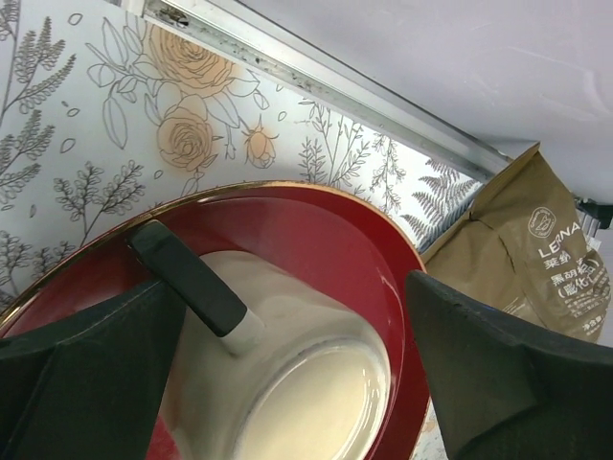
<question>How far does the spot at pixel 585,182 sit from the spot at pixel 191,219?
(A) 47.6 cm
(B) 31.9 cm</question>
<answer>(A) 47.6 cm</answer>
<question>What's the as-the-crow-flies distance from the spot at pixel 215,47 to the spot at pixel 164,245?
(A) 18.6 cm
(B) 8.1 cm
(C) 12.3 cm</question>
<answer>(C) 12.3 cm</answer>
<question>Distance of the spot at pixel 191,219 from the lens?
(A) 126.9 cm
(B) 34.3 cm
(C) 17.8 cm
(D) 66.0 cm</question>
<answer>(C) 17.8 cm</answer>
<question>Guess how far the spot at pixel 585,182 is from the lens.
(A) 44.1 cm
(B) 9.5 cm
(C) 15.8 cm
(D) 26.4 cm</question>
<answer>(A) 44.1 cm</answer>
